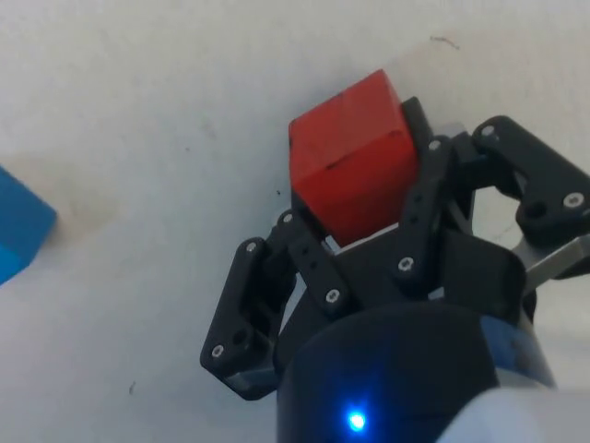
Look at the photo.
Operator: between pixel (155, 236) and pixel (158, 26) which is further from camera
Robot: Pixel (155, 236).
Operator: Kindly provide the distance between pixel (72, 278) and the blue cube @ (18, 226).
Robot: About 7cm.
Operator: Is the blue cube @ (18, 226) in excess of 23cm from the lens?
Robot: Yes.
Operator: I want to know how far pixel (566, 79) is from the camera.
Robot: About 29cm.
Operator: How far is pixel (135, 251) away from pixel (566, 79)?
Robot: About 27cm.
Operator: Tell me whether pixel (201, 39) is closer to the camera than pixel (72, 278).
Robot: Yes.
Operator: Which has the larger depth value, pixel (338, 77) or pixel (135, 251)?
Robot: Pixel (135, 251).
